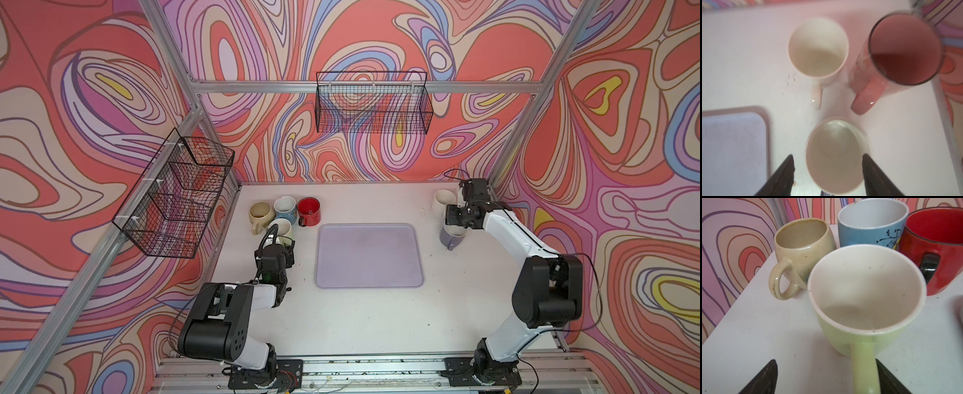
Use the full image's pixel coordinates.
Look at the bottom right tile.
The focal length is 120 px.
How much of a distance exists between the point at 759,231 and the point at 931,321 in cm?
44.7

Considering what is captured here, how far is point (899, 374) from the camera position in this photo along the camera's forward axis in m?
0.142

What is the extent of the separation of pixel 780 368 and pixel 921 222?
0.278 m

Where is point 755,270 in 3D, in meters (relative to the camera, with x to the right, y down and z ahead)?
(-0.232, -0.072, 0.348)

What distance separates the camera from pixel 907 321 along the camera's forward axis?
0.072 m

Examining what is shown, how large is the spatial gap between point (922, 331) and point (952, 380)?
51 millimetres

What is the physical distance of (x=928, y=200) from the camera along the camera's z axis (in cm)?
33.8

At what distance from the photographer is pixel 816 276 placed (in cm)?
10.5

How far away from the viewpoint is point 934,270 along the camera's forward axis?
0.130m

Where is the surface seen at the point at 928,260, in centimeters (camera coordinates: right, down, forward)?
(9.8, -3.3, 13.3)

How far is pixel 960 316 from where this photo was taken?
0.175 metres

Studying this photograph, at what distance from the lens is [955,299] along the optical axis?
192 millimetres

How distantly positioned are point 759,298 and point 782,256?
11.8 centimetres

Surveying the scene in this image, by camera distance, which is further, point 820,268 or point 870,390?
point 820,268

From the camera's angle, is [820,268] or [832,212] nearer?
[820,268]

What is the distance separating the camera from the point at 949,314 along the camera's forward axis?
17.9 cm

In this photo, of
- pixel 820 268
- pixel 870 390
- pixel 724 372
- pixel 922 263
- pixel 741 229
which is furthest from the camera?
pixel 741 229
